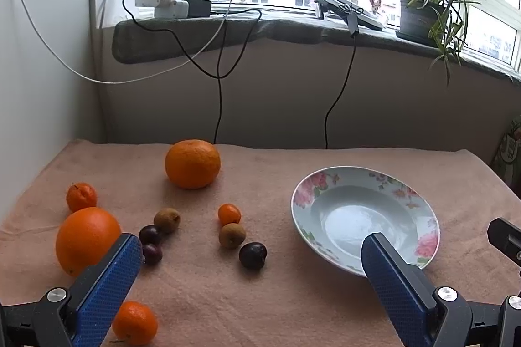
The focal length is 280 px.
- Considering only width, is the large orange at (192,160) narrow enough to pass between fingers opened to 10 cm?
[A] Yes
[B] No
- [A] Yes
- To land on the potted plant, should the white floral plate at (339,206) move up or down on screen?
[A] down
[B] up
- [B] up
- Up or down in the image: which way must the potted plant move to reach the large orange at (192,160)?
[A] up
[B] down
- [B] down
